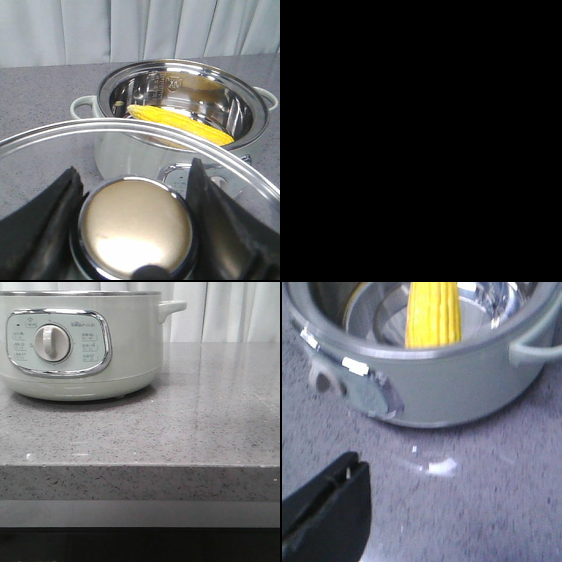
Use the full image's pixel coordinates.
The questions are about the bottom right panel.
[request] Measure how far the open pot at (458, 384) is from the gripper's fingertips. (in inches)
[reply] The open pot at (458, 384) is 6.5 inches away.
